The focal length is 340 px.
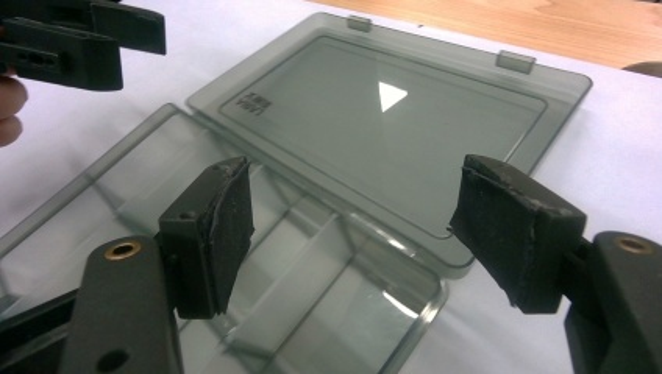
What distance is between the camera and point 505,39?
261mm

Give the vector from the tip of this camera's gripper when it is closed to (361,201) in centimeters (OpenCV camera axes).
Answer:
(0.8, 0.2, 7.5)

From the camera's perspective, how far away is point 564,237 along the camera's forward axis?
0.226ft

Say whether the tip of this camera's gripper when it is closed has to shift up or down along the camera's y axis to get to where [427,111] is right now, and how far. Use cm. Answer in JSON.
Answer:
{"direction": "up", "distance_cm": 5.4}

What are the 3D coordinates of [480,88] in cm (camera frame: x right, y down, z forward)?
(9.4, -6.2, 21.1)

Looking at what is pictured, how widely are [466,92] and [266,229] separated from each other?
0.148 meters

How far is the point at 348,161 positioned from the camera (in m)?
0.205

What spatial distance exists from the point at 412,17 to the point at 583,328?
304mm

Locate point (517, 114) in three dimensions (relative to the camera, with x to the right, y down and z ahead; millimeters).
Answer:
(107, -42, 194)

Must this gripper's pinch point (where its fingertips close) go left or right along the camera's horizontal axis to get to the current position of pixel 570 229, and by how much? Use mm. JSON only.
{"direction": "right", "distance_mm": 40}

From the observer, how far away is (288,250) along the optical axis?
182 mm

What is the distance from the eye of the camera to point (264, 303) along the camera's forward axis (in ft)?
0.420

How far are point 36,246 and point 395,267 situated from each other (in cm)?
20.0

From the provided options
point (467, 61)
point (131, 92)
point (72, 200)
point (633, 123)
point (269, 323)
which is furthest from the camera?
point (131, 92)

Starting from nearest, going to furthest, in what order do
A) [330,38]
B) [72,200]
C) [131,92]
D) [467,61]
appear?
[72,200] < [467,61] < [330,38] < [131,92]

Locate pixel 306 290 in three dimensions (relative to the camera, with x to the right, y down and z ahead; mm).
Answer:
(-10, 46, 150)

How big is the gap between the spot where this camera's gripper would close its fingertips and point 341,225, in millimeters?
34

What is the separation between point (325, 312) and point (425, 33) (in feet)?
0.694

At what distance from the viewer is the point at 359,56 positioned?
0.258 m

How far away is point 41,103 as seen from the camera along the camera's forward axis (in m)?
0.346

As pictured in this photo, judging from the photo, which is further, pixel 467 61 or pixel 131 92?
pixel 131 92

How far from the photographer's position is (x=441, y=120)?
20.5cm

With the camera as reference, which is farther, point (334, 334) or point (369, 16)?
point (369, 16)

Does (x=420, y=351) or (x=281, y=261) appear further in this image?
(x=281, y=261)

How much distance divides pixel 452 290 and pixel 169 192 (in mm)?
153

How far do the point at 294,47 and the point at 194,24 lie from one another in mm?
148

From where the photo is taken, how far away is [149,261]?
6.5 centimetres
